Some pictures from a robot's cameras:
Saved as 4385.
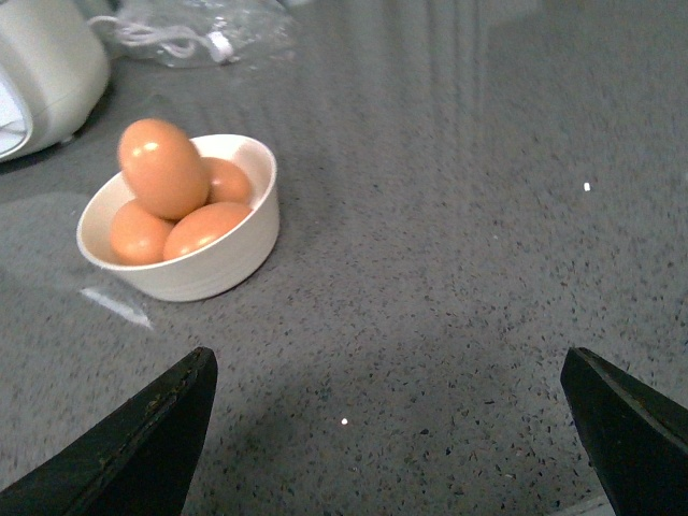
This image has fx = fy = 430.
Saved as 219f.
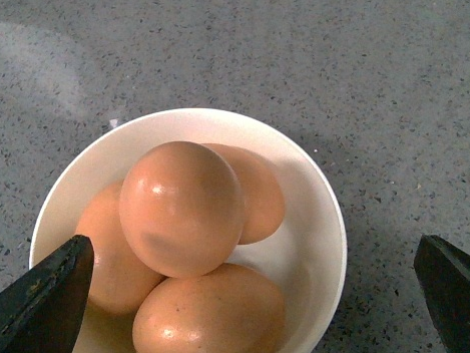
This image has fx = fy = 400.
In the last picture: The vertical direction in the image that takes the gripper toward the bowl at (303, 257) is down.
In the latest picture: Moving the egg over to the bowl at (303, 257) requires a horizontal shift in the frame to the right.
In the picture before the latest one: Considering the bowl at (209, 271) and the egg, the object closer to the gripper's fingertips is the bowl.
